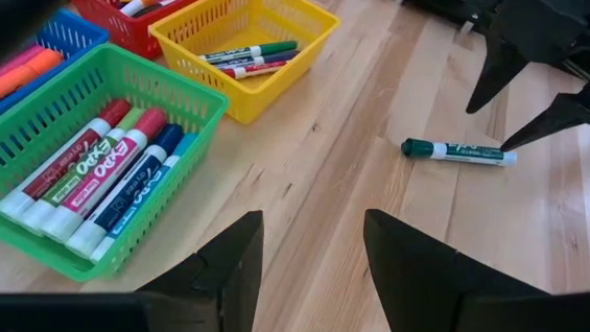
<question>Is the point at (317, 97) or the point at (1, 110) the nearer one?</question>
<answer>The point at (1, 110)</answer>
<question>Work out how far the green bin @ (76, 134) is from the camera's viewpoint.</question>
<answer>24.9 cm</answer>
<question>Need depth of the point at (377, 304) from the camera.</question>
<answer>24.5 cm</answer>
